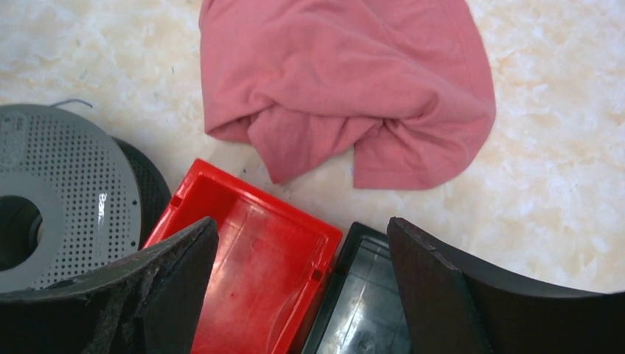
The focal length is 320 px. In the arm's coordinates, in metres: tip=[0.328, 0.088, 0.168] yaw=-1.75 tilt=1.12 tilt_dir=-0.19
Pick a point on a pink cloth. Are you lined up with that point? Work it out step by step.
Pink cloth: pixel (334, 74)
Going straight down, the gripper lands at: (301, 241)
Gap right in the image: about 0.026 m
Gap up in the image: about 0.138 m
Image right, in the arm's axes = (cos(yaw), sin(yaw)) = (cos(-1.75), sin(-1.75)) = (-0.178, -0.984)
Image up, in the arm's axes = (-sin(yaw), cos(yaw)) = (0.984, -0.178)
Move = gap right * image right + gap up * image up = 0.026 * (-0.178, -0.984) + 0.138 * (0.984, -0.178) = (0.131, -0.050) m
Goal = tip + move = (0.328, 0.088) + (0.131, -0.050) = (0.459, 0.038) m
Length of the move = sqrt(0.131^2 + (-0.050)^2) = 0.140 m
Lined up (within 0.02 m)? 0.140 >= 0.02, so no
